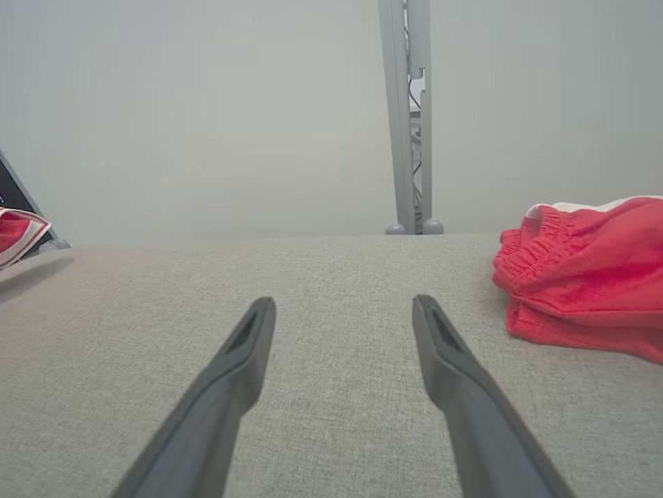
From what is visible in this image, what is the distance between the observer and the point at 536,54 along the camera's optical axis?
46.6cm

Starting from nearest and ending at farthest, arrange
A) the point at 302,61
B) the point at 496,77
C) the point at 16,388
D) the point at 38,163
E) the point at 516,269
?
the point at 516,269
the point at 16,388
the point at 496,77
the point at 302,61
the point at 38,163

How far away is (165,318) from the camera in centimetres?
29.6

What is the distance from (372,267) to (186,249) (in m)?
0.255

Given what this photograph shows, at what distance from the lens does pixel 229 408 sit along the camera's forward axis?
68 millimetres

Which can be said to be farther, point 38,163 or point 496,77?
point 38,163

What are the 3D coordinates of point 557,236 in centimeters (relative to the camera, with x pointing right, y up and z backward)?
(15.3, 0.9, -22.6)

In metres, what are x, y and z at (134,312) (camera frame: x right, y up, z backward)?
(-0.180, -0.059, -0.313)

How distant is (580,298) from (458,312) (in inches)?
2.93

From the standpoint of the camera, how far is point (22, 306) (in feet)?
1.220

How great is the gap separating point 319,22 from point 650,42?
457 mm

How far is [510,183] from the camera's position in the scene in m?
0.574

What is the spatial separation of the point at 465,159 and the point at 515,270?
16.53 inches

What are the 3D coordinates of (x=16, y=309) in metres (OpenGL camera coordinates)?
(-0.346, -0.066, -0.369)

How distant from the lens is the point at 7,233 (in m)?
0.405

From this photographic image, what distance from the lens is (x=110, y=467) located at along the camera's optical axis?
0.606 feet

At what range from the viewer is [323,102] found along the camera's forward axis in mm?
576

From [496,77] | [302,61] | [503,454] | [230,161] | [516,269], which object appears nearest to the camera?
[503,454]

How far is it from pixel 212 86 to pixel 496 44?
18.47 inches

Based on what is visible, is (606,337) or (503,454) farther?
(606,337)

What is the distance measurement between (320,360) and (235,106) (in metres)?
0.541

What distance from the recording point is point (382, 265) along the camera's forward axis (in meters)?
0.318

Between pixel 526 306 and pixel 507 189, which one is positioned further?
pixel 507 189
